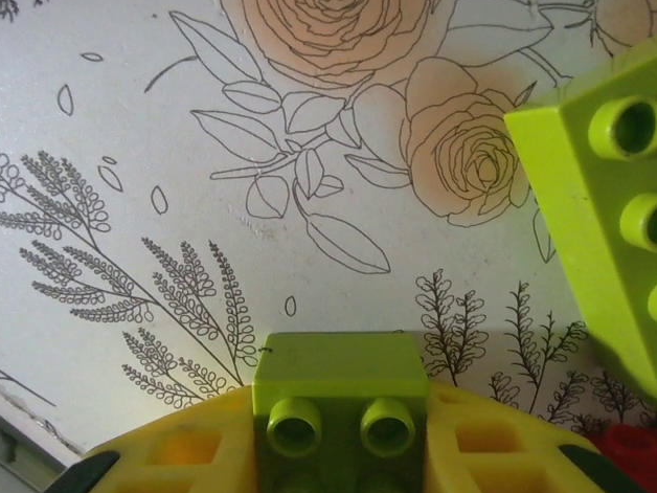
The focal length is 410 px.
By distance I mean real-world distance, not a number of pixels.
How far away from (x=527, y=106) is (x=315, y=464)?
0.256ft

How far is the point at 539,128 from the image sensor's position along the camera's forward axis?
68 mm

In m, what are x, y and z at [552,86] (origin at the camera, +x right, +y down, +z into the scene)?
(0.044, -0.031, 0.078)

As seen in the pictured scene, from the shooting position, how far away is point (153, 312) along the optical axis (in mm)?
87

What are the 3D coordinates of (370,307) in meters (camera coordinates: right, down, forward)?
(0.009, 0.013, 0.088)

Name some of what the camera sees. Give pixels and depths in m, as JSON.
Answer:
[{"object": "small lime-green brick", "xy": [341, 378], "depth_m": 0.075}, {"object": "red brick", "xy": [634, 449], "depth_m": 0.089}]

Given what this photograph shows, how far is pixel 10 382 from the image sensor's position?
9.0cm

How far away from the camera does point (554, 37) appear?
0.250ft

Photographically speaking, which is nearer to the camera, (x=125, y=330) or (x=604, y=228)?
(x=604, y=228)

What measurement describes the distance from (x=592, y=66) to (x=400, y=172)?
4.2 centimetres

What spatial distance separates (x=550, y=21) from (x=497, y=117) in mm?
19

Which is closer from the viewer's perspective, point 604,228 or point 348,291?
point 604,228

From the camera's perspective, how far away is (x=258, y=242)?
0.084 metres

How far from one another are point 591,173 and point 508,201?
21 millimetres

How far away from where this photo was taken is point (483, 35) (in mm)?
76

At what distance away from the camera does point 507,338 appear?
0.091 meters

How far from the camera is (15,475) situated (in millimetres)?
96
